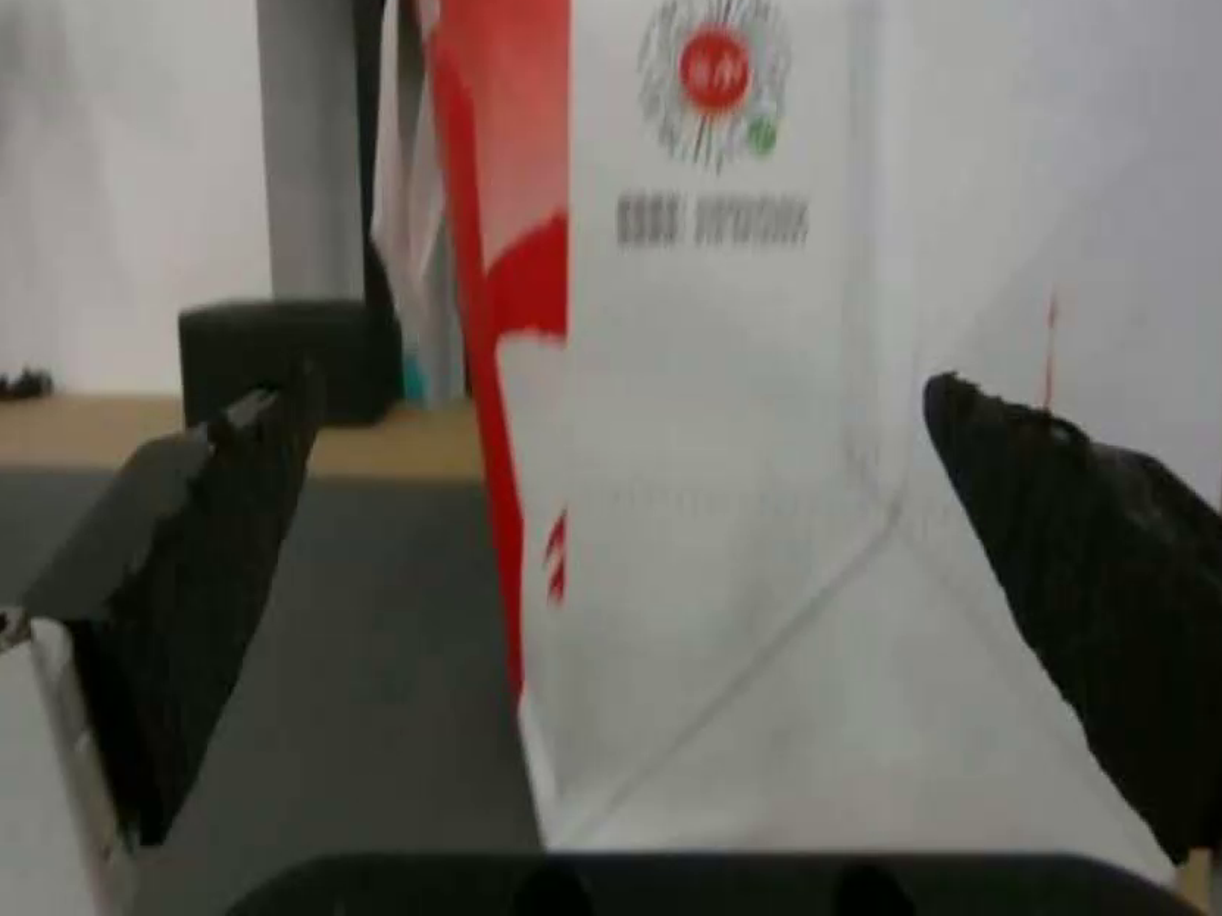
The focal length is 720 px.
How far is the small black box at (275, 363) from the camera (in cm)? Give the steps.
Real span ≈ 22.4 cm
Edges: (181, 363), (400, 363)
Span in the image = 400 - 181 = 219 px
Depth = focal length · real span / span in the image = 720 · 22.4 / 219 = 73.6 cm
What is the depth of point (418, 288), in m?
0.335
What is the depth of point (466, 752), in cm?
29.3
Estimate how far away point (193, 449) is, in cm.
9.0
